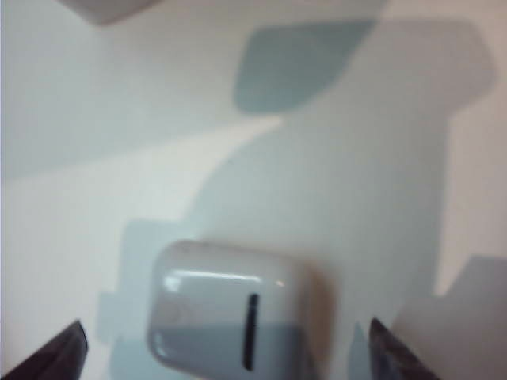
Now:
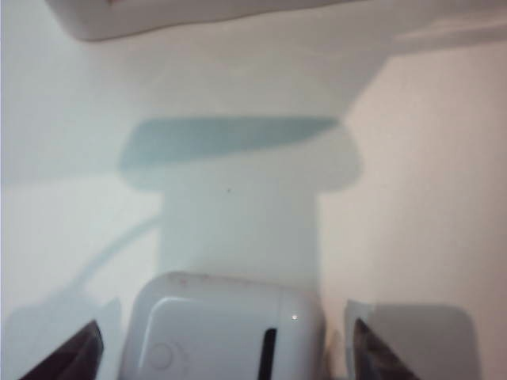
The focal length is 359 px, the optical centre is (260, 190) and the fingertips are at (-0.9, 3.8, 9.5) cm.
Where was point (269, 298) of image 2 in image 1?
[255, 263]
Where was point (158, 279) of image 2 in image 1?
[169, 246]
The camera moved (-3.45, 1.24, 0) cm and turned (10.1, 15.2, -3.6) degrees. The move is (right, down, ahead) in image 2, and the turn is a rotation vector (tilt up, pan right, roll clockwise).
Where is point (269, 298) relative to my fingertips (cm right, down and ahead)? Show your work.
Same point in image 1: (255, 263)
Lens distortion: small
Corrected for the turn = (255, 263) rotated by (-10.1, -15.2, 3.6) degrees = (147, 334)
Shift in x = 147 - 269 = -122 px
Pixels from centre = 147 - 260 = -113 px
Depth = (focal length * move right - pixels from centre * move ahead) / shift = (359 * (-3.45) - (-113) * 0) / (-122) = (-1238.55 - 0) / (-122) = -1238.55 / (-122) = 10.2 cm
Right of the camera = (x - centre x) * depth / focal length = (269 - 260) * 10.2 / 359 = 0.3 cm
Down from the camera = (y - centre y) * depth / focal length = (298 - 190) * 10.2 / 359 = 3.1 cm
From the fingertips = (right, down, depth) - fingertips = (0.3, 3.1, 10.2) - (-0.9, 3.8, 9.5) = (1.2, -0.7, 0.7) cm
Between the fingers? maybe
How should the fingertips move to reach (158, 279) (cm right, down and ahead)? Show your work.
Same point in image 1: (169, 246)
Lens distortion: small
Corrected for the turn = (169, 246) rotated by (-10.1, -15.2, 3.6) degrees = (44, 314)
Shift in x = 44 - 158 = -114 px
Pixels from centre = 44 - 260 = -216 px
Depth = (focal length * move right - pixels from centre * move ahead) / shift = (359 * (-3.45) - (-216) * 0) / (-114) = (-1238.55 - 0) / (-114) = -1238.55 / (-114) = 10.9 cm
Right of the camera = (x - centre x) * depth / focal length = (158 - 260) * 10.9 / 359 = -3.1 cm
Down from the camera = (y - centre y) * depth / focal length = (279 - 190) * 10.9 / 359 = 2.7 cm
From the fingertips = (right, down, depth) - fingertips = (-3.1, 2.7, 10.9) - (-0.9, 3.8, 9.5) = (-2.2, -1.1, 1.4) cm
Between the fingers? no
